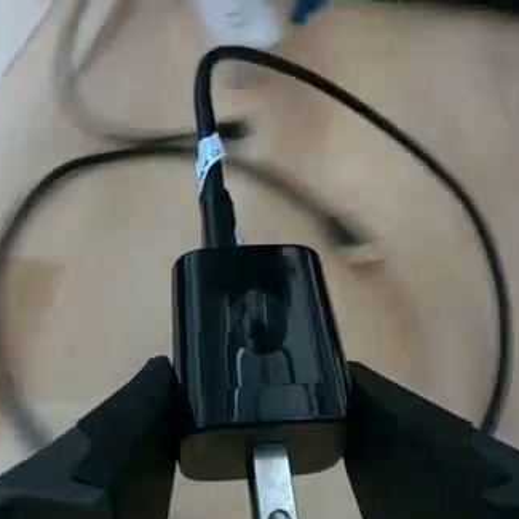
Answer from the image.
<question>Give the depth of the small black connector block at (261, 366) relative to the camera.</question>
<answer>~9.1 cm</answer>
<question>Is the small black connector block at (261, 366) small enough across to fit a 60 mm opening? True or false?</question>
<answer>true</answer>
